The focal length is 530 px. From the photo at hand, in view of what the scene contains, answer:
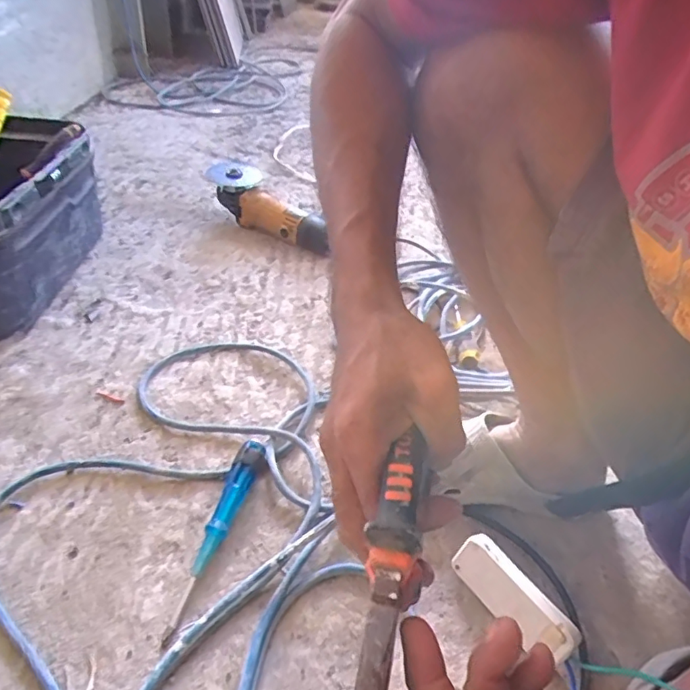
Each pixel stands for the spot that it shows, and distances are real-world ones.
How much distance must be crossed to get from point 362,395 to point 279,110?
50.03 inches

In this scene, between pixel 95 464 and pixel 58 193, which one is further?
pixel 58 193

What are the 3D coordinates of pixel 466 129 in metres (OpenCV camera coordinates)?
(0.076, -0.135, 0.335)

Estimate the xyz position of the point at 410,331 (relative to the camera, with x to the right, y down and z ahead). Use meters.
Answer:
(0.035, -0.007, 0.285)

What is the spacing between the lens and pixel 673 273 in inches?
10.26

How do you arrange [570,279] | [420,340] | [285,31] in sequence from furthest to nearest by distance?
[285,31], [570,279], [420,340]

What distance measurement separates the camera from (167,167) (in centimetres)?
109.0

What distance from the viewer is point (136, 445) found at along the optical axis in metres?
0.578

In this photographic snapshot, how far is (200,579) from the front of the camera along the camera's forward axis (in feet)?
1.554

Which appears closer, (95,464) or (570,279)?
(570,279)

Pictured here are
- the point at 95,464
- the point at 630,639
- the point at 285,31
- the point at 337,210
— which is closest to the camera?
the point at 337,210

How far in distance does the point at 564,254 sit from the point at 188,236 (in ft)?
2.320

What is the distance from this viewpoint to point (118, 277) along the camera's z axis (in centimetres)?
80.8

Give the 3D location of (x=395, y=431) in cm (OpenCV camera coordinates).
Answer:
(2.5, 4.3, 26.5)

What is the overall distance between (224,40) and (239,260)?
1.030m

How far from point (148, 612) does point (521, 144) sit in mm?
462

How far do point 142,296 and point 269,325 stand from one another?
198 millimetres

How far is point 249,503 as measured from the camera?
0.541 metres

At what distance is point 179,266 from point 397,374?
66.5 cm

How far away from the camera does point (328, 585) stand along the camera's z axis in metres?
0.482

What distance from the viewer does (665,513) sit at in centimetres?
36.3

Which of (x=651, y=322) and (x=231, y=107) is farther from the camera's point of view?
(x=231, y=107)

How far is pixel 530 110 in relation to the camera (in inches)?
12.48
